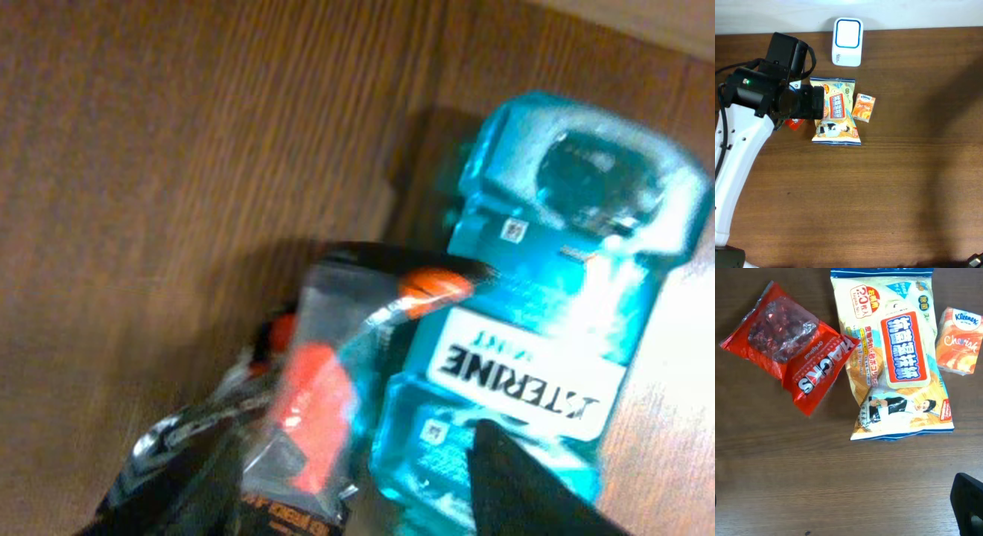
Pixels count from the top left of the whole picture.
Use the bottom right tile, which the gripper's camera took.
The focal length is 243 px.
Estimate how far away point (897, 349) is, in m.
0.29
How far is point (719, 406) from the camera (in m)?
0.34
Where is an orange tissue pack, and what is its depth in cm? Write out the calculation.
Location: (961, 341)
Endpoints: (950, 371), (966, 311)
Apparent size = √((966 − 950)² + (371 − 311)²) = 62 px
Physical size ≈ 7.8 cm
Distance = focal length × physical size ÷ apparent size = 243 × 7.8 ÷ 62 = 30.6 cm
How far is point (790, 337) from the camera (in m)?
0.30
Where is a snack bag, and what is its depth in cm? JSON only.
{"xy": [898, 353], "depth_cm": 29.1}
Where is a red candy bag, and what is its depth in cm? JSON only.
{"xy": [791, 348], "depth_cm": 30.3}
